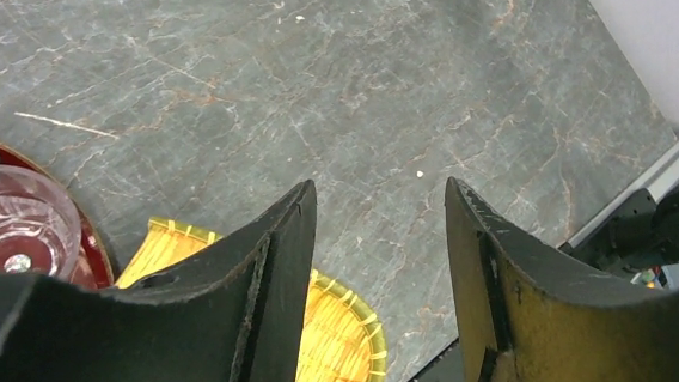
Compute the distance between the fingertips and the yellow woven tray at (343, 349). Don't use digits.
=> twenty-seven centimetres
